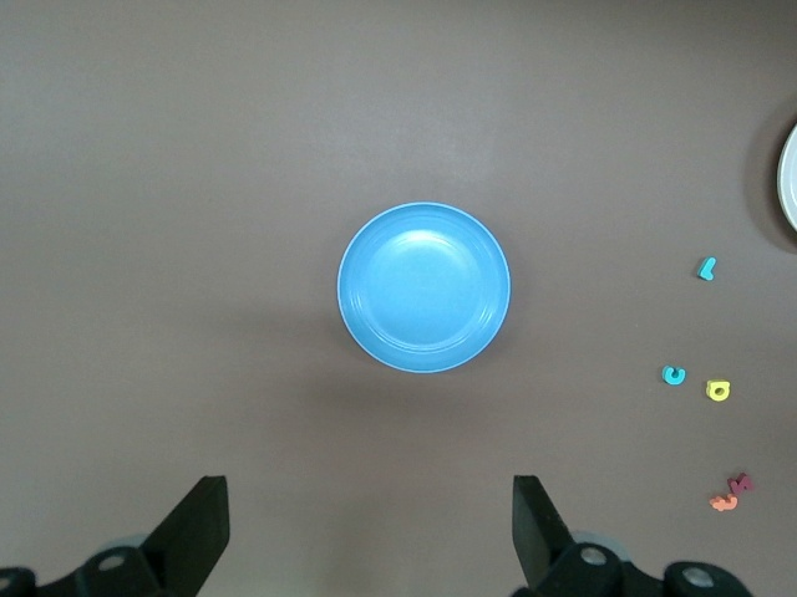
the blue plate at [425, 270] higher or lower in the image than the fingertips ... higher
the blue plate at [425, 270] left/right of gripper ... right
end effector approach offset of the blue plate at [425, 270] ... 410 millimeters
